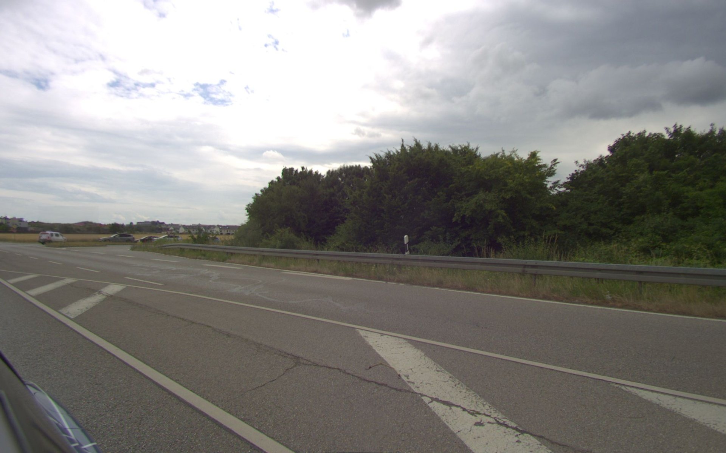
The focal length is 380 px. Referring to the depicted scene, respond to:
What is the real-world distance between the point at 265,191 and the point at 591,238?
82.4 feet

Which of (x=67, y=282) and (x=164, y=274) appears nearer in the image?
(x=67, y=282)

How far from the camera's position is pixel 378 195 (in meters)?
21.1

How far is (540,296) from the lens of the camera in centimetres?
806

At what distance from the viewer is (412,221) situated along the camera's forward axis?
1938 cm

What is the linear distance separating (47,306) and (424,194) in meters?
15.5

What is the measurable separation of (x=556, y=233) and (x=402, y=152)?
10479mm

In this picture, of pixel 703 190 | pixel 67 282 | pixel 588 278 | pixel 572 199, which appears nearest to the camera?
pixel 588 278

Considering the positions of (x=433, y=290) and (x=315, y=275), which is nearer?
(x=433, y=290)

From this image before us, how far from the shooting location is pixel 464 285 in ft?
31.1

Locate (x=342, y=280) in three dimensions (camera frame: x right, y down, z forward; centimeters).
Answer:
(-43, 162, 1132)

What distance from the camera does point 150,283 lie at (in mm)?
11232

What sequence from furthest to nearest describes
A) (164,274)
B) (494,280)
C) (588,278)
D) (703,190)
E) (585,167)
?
(585,167) > (703,190) > (164,274) > (494,280) > (588,278)

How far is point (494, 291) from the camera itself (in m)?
8.69

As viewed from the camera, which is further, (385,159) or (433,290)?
(385,159)

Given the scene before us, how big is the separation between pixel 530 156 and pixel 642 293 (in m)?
11.3

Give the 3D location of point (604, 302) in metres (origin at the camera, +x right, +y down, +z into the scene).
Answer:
(4.80, 1.46, 7.32)

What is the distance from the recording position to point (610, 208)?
16.1 metres

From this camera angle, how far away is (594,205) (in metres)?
16.8

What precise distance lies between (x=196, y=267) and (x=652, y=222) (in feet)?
60.8

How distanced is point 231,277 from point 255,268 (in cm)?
299

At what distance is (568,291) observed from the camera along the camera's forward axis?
8.06 meters

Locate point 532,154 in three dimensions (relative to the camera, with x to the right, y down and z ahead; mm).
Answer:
(7989, -3139, 17155)
